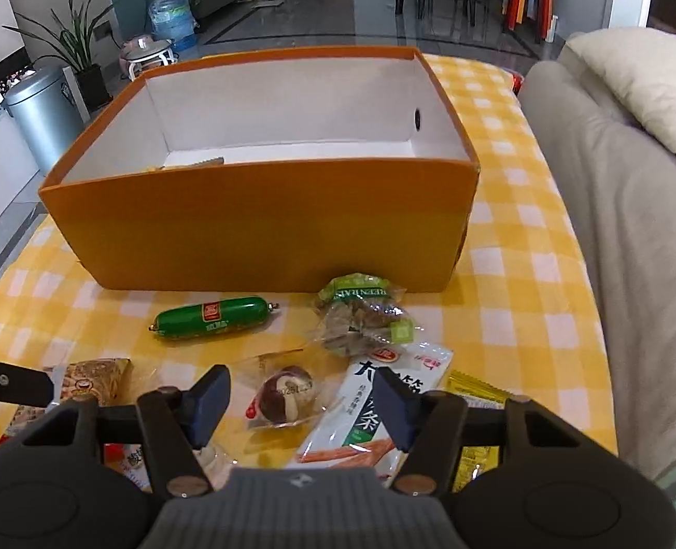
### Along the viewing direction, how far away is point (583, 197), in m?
0.532 metres

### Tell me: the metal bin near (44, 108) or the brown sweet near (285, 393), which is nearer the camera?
the brown sweet

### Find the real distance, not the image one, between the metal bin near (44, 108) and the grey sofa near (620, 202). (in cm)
159.5 centimetres

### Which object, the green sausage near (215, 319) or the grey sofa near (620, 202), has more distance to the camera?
the grey sofa

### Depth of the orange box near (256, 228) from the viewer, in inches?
9.5 inches

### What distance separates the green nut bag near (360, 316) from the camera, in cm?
22.7 centimetres

